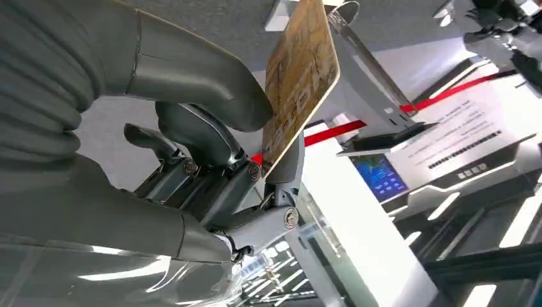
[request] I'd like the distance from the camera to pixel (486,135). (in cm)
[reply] around 608.9 cm
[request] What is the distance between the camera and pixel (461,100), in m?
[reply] around 6.264 m
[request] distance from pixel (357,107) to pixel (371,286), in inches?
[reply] around 101.6 in
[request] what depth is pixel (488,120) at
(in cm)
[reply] around 599.2 cm
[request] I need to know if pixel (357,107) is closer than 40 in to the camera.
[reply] no
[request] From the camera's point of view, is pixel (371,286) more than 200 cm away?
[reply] yes
